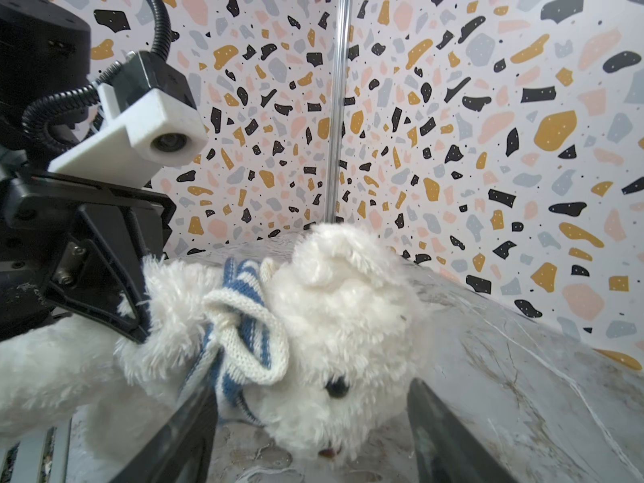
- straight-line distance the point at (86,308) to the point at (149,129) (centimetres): 11
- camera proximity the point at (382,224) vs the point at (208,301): point at (208,301)
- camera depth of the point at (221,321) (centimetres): 14
